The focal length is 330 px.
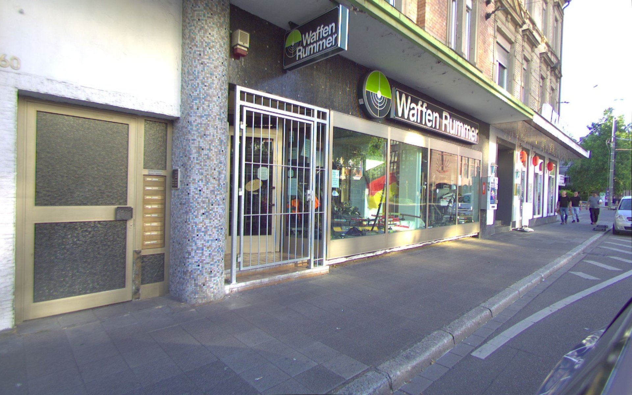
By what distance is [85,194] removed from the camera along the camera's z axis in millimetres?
3651

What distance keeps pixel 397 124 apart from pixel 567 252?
5.54m

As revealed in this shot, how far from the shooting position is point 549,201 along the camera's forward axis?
17240 mm

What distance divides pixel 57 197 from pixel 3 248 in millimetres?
659

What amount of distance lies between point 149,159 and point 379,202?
17.8 ft

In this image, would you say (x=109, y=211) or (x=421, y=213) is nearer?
(x=109, y=211)

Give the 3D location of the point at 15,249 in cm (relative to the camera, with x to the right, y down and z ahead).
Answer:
(-286, 52, 316)

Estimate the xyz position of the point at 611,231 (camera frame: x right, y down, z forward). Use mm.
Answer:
(13007, 1570, 14181)

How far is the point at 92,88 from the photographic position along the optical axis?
3463mm

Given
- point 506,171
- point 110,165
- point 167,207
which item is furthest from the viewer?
point 506,171

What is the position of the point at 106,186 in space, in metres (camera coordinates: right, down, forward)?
(-2.37, -0.08, 3.78)

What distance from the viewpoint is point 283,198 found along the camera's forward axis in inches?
236

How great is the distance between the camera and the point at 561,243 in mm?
9652

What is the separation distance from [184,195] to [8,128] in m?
1.71

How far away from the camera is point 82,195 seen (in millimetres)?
3643

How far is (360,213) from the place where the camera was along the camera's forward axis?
309 inches

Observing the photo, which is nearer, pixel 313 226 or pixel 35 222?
pixel 35 222

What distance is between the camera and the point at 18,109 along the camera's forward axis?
3.25m

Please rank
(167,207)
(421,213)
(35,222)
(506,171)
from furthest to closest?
(506,171)
(421,213)
(167,207)
(35,222)

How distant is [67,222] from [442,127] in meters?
7.65

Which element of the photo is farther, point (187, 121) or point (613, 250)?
point (613, 250)

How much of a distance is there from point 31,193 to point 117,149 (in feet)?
3.03

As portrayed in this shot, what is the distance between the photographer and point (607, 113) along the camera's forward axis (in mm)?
50004
